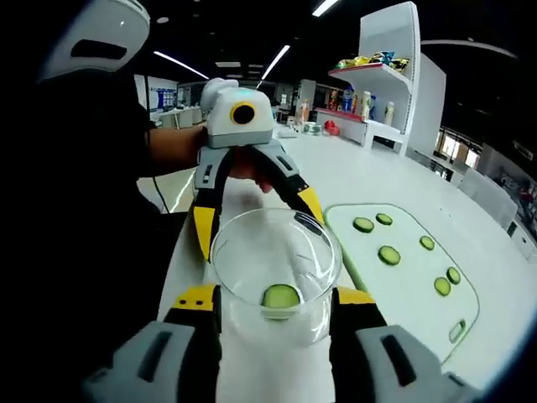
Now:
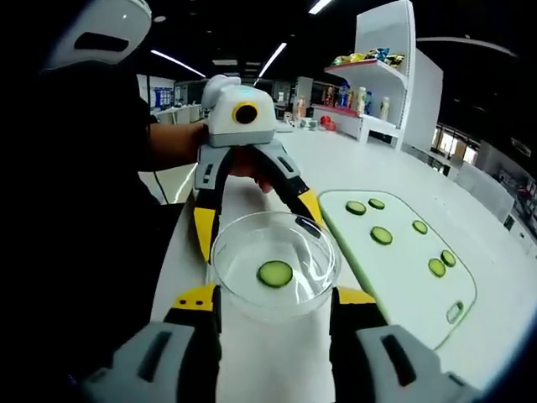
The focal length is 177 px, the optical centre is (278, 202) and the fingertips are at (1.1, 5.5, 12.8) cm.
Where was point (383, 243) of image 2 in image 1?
[390, 264]
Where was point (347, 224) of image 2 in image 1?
[355, 243]
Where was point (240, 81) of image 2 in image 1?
[238, 83]
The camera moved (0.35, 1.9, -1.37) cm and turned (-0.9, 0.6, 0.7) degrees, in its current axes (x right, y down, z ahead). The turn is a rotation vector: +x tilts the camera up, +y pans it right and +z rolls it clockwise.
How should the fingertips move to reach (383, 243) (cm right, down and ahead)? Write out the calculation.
Match in image 1: (390, 264)
Lens distortion: too large to triangulate
Depth ≈ 19.1 cm
Right of the camera ≈ 13.1 cm
Down from the camera ≈ 5.2 cm
From the fingertips = (right, down, depth) - fingertips = (13.1, 5.2, 19.1) - (1.1, 5.5, 12.8) = (12.0, -0.3, 6.3) cm
Is that point where the fingertips would close? no
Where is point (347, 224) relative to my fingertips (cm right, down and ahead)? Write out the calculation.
Match in image 1: (355, 243)
Lens distortion: too large to triangulate
Depth ≈ 22.3 cm
Right of the camera ≈ 9.2 cm
Down from the camera ≈ 3.0 cm
From the fingertips = (right, down, depth) - fingertips = (9.2, 3.0, 22.3) - (1.1, 5.5, 12.8) = (8.1, -2.5, 9.5) cm
Is that point where the fingertips would close? no
